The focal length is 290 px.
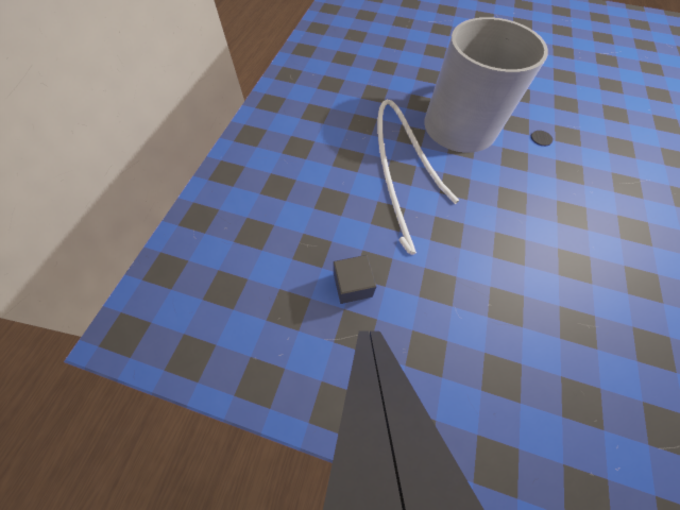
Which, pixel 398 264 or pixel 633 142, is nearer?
pixel 398 264

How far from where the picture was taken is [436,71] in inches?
14.57

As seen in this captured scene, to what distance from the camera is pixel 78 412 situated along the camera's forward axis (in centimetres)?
86.3

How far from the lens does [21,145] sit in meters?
0.39

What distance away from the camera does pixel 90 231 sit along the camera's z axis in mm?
520

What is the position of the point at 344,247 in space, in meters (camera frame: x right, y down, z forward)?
(0.004, -0.007, 0.257)

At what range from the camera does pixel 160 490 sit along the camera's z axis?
2.580 feet

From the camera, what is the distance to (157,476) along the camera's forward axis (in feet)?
2.62

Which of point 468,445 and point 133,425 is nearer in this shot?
point 468,445

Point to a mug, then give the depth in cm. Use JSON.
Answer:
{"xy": [479, 88], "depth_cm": 24.9}

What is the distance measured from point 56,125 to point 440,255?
0.57 m

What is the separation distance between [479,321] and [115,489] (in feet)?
3.56

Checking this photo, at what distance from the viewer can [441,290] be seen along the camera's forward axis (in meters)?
0.24

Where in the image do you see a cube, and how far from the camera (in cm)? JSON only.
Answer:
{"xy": [354, 278], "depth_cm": 21.5}

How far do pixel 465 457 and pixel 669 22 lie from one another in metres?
0.68

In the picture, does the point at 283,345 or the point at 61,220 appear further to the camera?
the point at 61,220

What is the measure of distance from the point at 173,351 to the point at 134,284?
70 mm

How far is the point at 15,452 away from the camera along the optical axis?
32.22 inches

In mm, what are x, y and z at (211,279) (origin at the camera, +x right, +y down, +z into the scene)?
(-107, 21, 241)

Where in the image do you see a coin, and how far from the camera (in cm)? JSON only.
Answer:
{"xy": [542, 138], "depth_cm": 31.8}
